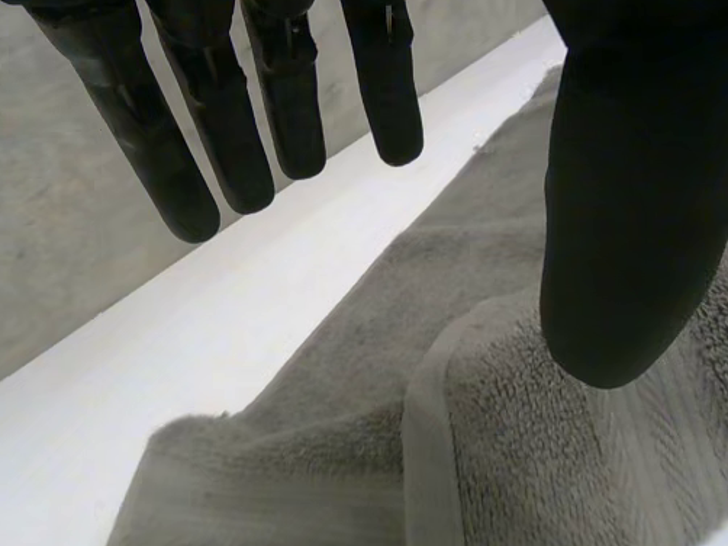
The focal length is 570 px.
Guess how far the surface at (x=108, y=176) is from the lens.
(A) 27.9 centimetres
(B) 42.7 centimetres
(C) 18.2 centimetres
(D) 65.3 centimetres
D
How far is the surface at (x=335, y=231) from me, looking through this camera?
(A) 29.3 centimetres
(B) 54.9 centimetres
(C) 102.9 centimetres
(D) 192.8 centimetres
B
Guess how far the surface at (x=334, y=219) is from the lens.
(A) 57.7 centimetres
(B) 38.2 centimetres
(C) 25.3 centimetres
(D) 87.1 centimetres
A
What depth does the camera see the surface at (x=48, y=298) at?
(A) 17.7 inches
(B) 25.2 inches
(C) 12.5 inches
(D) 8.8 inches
B
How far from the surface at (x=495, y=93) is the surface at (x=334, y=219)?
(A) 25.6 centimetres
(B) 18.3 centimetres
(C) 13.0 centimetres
A
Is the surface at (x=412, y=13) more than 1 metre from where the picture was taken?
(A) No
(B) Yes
A
